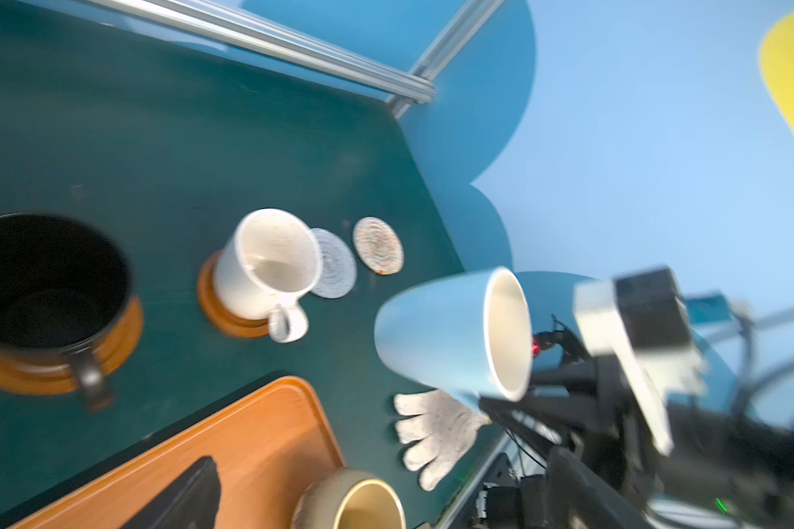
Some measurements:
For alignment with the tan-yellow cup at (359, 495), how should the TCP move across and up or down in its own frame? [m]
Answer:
left by 0.019 / down by 0.245
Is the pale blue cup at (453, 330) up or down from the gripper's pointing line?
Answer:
down
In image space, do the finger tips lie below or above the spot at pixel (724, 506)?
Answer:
above
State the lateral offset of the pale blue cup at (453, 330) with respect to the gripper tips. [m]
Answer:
right by 0.051
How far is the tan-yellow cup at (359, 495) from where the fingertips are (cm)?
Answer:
28.3
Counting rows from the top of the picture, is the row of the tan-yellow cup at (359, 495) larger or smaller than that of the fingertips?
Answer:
larger
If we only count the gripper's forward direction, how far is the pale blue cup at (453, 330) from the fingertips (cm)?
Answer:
11.9
